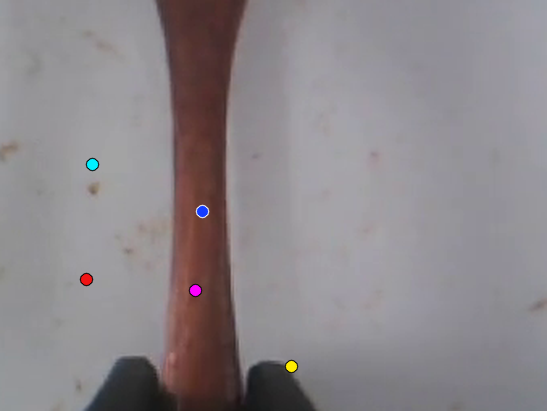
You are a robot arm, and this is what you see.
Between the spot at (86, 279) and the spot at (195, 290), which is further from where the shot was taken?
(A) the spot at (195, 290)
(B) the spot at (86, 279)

(B) the spot at (86, 279)

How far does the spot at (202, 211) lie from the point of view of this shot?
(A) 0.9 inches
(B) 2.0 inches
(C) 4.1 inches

(C) 4.1 inches

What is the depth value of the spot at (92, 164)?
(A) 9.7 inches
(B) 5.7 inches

(B) 5.7 inches

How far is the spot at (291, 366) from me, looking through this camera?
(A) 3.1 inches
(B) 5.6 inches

(B) 5.6 inches

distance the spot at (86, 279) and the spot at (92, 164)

0.8 inches

